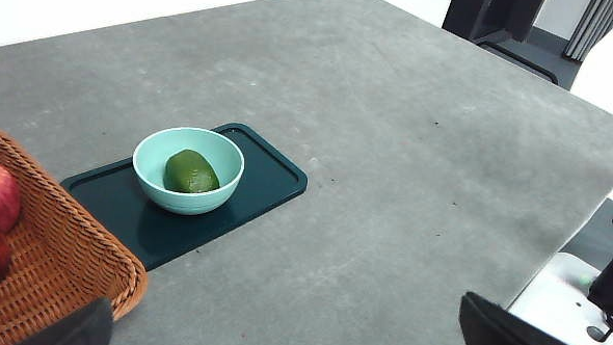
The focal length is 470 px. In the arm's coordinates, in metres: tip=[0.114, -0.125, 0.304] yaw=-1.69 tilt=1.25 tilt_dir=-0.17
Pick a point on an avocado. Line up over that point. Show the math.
Avocado: pixel (192, 173)
Where the gripper would land: below the picture
Offset right in the picture ≈ -0.079 m
Offset up in the picture ≈ 0.353 m
Picture right, in the arm's axes = (cos(yaw), sin(yaw)) = (cos(-1.69), sin(-1.69)) = (-0.119, -0.993)
Picture up, in the arm's axes = (-sin(yaw), cos(yaw)) = (0.993, -0.119)
Move = offset right × picture right + offset up × picture up = -0.079 × (-0.119, -0.993) + 0.353 × (0.993, -0.119) = (0.360, 0.036) m
Target = tip + move = (0.114, -0.125) + (0.360, 0.036) = (0.474, -0.089) m
Length of the move = √(0.360² + 0.036²) = 0.362 m
Lined up already (within 0.02 m)? 0.362 ≥ 0.02, so no
